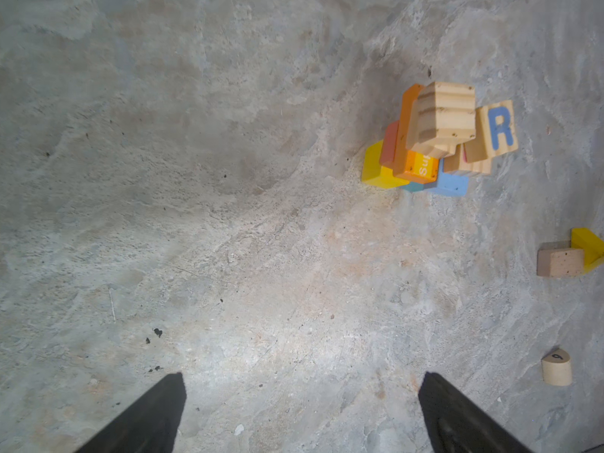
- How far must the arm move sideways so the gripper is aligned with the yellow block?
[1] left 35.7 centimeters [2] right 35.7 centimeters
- [2] right 35.7 centimeters
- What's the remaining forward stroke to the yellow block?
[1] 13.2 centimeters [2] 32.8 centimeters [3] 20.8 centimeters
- [3] 20.8 centimeters
